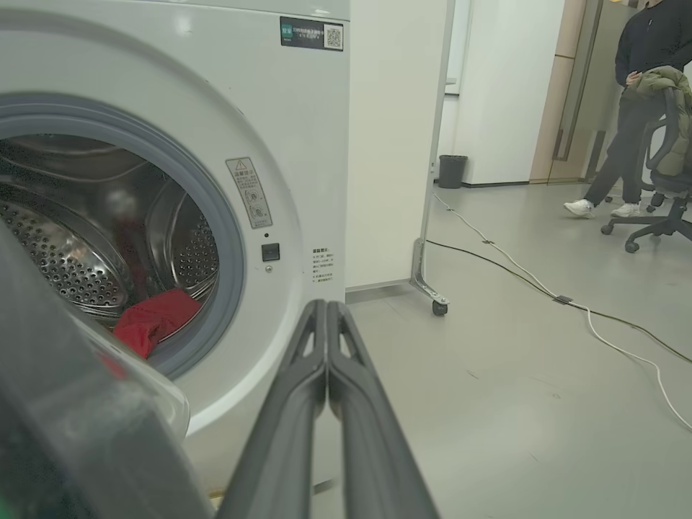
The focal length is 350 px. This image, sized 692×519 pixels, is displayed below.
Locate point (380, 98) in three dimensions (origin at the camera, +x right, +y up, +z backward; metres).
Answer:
(0.098, 0.454, -1.018)

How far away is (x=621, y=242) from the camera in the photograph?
6.905 feet

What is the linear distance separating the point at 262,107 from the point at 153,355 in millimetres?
332

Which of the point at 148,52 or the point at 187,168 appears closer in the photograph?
the point at 148,52

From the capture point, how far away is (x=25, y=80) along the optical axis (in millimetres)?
278

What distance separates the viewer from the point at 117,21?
0.278 m

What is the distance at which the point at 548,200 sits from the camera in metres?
3.133

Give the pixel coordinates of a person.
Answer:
(649, 44)

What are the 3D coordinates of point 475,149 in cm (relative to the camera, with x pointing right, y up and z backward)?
(117.1, 98.6, -325.4)

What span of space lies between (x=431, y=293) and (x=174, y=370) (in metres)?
0.997

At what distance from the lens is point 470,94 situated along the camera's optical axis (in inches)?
121.35

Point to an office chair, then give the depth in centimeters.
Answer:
(677, 187), 187.6 centimeters

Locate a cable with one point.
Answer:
(591,316)

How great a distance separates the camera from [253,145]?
365 millimetres

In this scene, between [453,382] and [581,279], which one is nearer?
[453,382]

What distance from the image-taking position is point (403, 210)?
1.202m

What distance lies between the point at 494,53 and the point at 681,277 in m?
2.224

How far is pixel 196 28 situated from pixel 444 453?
792 millimetres

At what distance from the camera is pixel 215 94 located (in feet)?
1.074

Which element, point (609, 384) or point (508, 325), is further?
point (508, 325)
